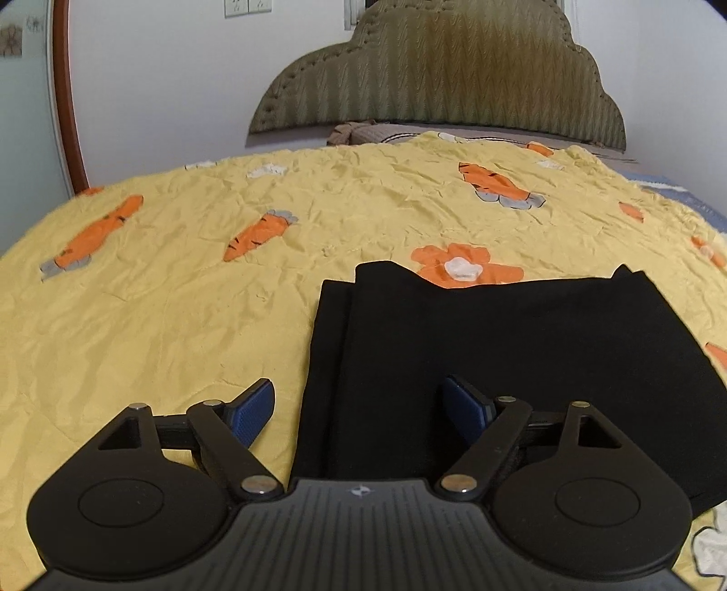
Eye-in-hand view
Question: Give a pixel on the yellow carrot-print bedspread, and its distance along the optical axis in centimeters.
Answer: 182,291, 24.7 centimetres

Question: Find the black pants and give the pixel.
Answer: 523,364

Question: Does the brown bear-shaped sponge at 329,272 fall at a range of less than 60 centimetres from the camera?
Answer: Brown bear-shaped sponge not visible

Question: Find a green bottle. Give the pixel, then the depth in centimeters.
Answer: Not in the image

Question: Range to the white wall at 173,82?
Answer: Approx. 90.2 centimetres

Question: Which one is deeper in the image, pixel 394,313 or pixel 289,129?
Answer: Pixel 289,129

